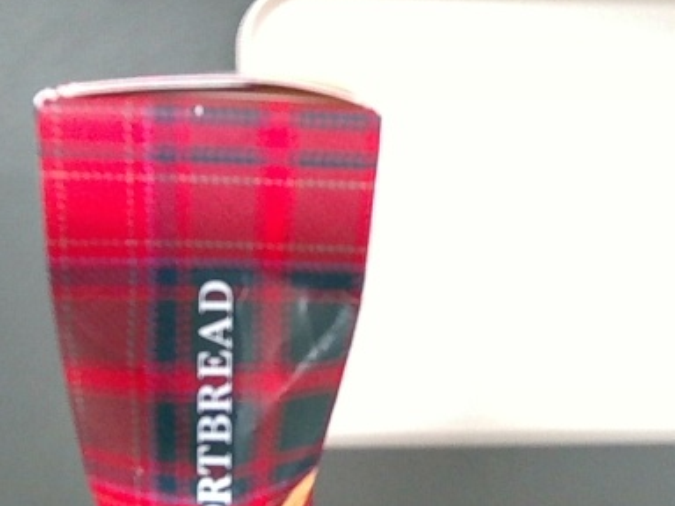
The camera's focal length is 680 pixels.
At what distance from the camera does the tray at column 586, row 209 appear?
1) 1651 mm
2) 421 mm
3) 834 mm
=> 2
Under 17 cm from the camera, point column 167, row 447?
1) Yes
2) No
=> 1
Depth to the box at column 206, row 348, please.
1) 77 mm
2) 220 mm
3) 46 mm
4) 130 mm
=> 1
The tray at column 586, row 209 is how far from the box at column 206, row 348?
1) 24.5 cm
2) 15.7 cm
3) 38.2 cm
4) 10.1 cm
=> 3
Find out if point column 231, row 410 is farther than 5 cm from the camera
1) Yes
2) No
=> 1
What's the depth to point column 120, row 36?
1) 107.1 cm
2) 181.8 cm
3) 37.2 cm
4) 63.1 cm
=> 3
